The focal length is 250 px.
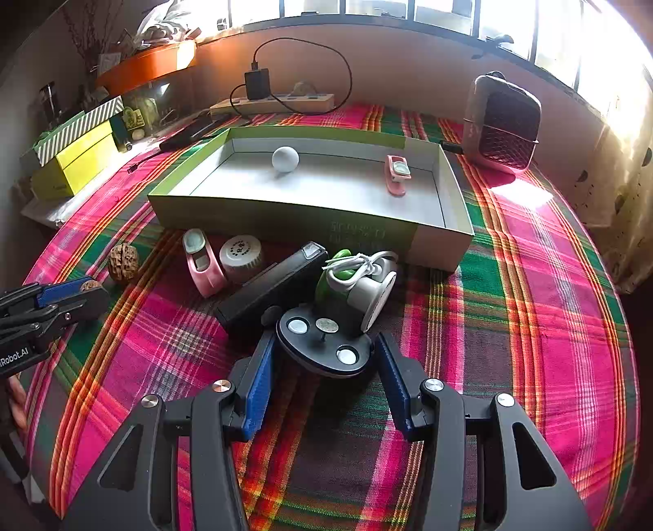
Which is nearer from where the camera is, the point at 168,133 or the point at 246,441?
the point at 246,441

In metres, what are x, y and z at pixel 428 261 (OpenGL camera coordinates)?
(0.068, 0.008, -0.155)

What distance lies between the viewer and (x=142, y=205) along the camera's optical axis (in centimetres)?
21.9

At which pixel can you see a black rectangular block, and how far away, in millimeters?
[274,286], 119 millimeters

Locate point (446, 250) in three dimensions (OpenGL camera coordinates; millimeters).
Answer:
(76, 15, -145)

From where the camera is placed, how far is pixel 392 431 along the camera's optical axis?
0.099 metres

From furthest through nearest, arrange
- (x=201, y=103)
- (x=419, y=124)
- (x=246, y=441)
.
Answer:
(x=201, y=103)
(x=419, y=124)
(x=246, y=441)

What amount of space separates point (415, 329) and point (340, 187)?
14.2 centimetres

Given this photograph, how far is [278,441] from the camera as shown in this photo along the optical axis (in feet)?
0.316

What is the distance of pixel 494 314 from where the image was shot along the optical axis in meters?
0.136

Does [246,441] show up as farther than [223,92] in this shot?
No

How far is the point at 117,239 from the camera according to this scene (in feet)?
0.609

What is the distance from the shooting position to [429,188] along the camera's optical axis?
221 millimetres

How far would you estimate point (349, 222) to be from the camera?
145 mm

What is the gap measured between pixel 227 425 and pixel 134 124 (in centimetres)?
70.1

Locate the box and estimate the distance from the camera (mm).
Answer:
[286,217], 152 mm

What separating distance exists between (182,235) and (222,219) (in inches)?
1.89

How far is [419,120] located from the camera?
1.292 feet

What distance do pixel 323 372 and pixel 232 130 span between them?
281 mm
